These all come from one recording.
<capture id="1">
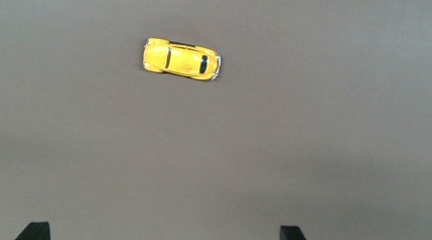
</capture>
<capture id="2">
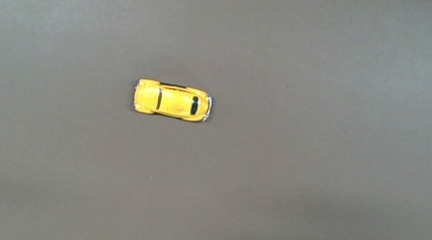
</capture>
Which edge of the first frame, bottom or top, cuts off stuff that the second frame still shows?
top
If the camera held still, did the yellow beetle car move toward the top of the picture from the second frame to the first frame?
yes
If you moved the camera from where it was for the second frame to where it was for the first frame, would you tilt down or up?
down
